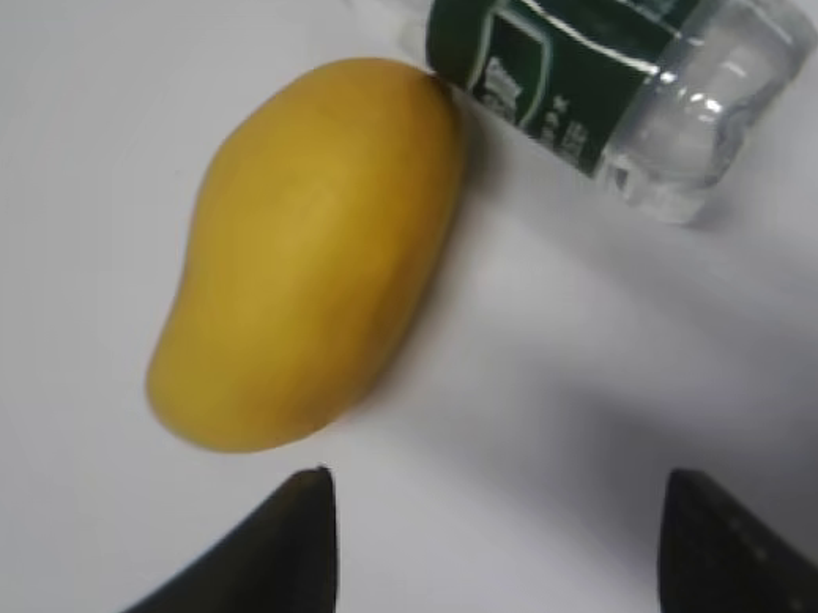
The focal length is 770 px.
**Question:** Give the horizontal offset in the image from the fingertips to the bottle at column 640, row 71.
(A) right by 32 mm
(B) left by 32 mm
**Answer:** (A)

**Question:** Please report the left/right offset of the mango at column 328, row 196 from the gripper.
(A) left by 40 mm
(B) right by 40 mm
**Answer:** (A)

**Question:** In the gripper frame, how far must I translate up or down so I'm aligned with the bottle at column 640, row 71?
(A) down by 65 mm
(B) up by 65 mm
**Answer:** (B)

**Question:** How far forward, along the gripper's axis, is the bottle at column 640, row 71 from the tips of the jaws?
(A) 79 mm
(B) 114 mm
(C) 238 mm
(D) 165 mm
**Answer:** (A)

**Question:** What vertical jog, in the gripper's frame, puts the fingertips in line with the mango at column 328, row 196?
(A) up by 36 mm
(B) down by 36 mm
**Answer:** (A)

